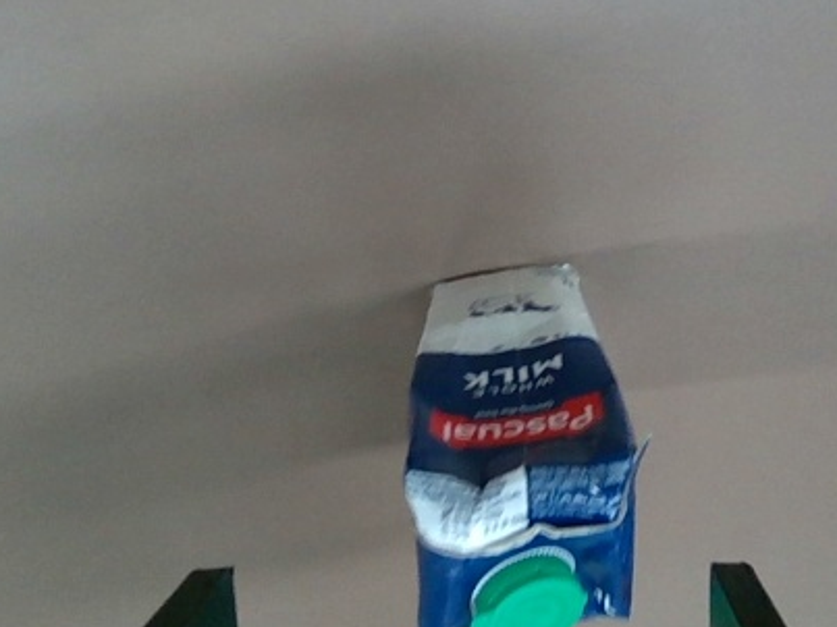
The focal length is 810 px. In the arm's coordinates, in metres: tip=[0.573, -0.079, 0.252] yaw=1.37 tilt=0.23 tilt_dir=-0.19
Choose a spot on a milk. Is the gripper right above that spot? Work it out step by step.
Milk: pixel (528, 437)
Going straight down, the gripper lands at: (497, 233)
Error right in the picture ≈ 0.013 m
Error up in the picture ≈ -0.015 m
Picture right, in the arm's axes = (cos(yaw), sin(yaw)) = (cos(1.37), sin(1.37)) = (0.199, 0.980)
Picture up, in the arm's axes = (-sin(yaw), cos(yaw)) = (-0.980, 0.199)
Move = error right · picture right + error up · picture up = 0.013 · (0.199, 0.980) + (-0.015) · (-0.980, 0.199) = (0.017, 0.010) m
Target = tip + move = (0.573, -0.079) + (0.017, 0.010) = (0.590, -0.069) m
Distance to move = √(0.017² + 0.010²) = 0.01972 m
Lined up (within 0.02 m)? 0.01972 < 0.02, so yes
